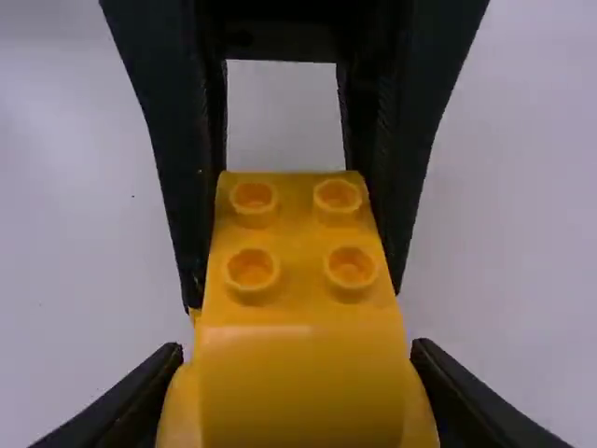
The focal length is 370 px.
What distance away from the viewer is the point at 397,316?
0.061 meters

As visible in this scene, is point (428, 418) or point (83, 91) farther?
point (83, 91)

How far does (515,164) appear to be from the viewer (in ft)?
0.582

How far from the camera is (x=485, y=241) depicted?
14.5 cm

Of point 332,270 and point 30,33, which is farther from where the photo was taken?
point 30,33

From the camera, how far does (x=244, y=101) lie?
0.209 metres

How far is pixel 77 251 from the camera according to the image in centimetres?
13.7

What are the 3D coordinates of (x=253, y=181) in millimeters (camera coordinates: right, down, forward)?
(-10, -10, 77)

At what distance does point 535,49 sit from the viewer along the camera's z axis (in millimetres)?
267

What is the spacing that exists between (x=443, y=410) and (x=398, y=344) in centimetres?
2.6

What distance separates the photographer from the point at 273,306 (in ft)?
0.200

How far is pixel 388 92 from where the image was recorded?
0.067 m

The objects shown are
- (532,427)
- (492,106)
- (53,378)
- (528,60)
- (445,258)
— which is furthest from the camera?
(528,60)

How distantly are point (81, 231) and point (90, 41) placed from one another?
18.6 cm

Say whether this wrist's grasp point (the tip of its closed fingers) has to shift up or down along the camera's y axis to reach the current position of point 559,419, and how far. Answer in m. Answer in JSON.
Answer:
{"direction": "down", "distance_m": 0.019}

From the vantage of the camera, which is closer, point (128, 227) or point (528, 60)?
point (128, 227)

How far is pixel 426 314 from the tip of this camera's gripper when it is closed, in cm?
5.1

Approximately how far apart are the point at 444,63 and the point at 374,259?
36mm

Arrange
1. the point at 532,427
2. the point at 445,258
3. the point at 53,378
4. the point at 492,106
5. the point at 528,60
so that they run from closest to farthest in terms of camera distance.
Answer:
1. the point at 532,427
2. the point at 53,378
3. the point at 445,258
4. the point at 492,106
5. the point at 528,60

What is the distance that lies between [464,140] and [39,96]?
0.780 feet

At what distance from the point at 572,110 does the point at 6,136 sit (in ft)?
1.016

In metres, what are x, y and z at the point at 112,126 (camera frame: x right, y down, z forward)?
(-0.098, -0.053, 0.190)

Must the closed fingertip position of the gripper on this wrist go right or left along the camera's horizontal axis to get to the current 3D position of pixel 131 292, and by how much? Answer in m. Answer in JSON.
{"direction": "left", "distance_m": 0.059}

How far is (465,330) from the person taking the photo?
120 mm

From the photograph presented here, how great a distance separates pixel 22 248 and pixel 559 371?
190mm

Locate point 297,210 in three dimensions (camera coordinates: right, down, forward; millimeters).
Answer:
(-1, -4, 74)

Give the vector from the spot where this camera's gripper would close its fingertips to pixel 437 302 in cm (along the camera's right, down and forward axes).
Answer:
(4.7, -0.9, 3.1)
